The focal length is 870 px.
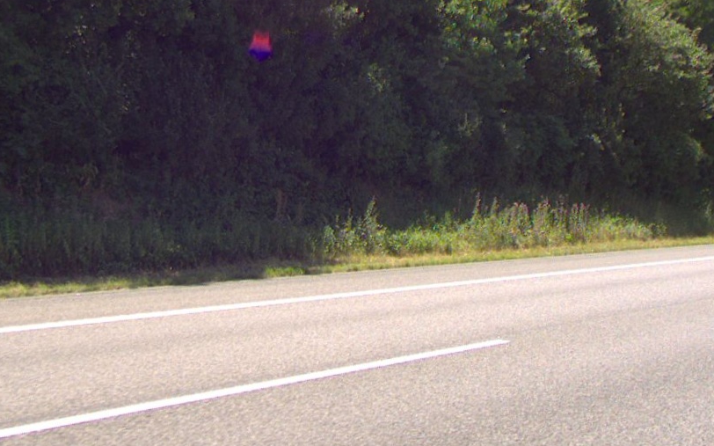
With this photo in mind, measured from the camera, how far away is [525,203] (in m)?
26.3

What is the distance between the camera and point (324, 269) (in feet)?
56.8

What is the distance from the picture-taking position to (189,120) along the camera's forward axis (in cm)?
1997

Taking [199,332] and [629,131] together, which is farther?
[629,131]

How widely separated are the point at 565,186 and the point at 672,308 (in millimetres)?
21682

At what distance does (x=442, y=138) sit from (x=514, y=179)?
6050mm

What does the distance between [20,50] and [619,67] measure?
26534 mm

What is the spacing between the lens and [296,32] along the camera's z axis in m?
23.1

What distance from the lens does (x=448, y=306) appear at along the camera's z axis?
466 inches

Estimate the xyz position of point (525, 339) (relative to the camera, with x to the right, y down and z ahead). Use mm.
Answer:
(1669, 1133, 9220)

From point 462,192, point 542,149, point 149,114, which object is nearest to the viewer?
point 149,114

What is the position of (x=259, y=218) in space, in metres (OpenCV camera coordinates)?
(-2.32, -0.11, 20.46)

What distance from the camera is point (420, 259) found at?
65.2 ft

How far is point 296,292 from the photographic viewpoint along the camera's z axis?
42.9ft

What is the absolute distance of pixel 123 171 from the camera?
19.5 m

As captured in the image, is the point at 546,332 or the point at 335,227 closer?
the point at 546,332

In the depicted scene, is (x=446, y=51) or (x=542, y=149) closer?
(x=446, y=51)

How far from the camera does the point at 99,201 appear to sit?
18.5 meters

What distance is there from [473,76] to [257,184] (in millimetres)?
10890

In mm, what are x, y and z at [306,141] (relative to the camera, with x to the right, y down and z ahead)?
(-1579, -2400, 26517)

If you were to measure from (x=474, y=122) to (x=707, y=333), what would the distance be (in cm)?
1887

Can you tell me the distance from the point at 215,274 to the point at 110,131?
5247 millimetres

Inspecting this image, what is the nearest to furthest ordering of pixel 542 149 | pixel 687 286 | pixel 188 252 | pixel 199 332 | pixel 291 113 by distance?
1. pixel 199 332
2. pixel 687 286
3. pixel 188 252
4. pixel 291 113
5. pixel 542 149
